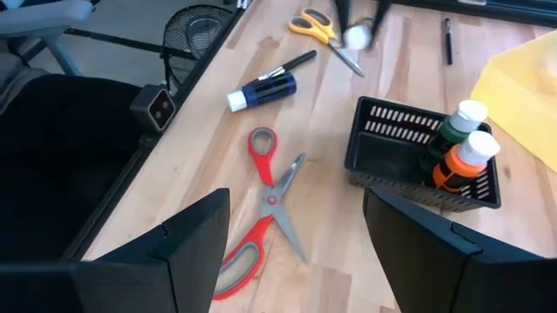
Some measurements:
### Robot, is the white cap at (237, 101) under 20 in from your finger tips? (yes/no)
Yes.

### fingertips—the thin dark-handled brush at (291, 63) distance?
15.0 in.

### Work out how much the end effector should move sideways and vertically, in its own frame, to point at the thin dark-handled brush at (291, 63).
Right by 0.5 in and up by 1.3 in.

